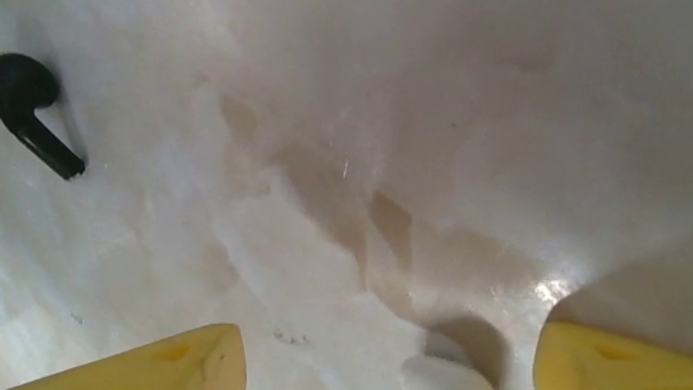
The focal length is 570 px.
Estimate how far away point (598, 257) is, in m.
0.08
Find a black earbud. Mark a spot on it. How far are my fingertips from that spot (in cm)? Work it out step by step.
Where the fingertips would meet: pixel (393, 352), depth ~ 9.3 cm
Black earbud: pixel (22, 87), depth ~ 13.1 cm
Forward = object depth - fingertip depth = 13.1 - 9.3 = 3.8 cm
Right of the fingertips ~ -8.7 cm
Down from the fingertips ~ -4.7 cm
Straight-line distance = sqrt(forward**2 + right**2 + down**2) = sqrt(3.8**2 + (-8.7)**2 + (-4.7)**2) = 10.6 cm
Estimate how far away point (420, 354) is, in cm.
10.5
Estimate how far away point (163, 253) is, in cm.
13.6
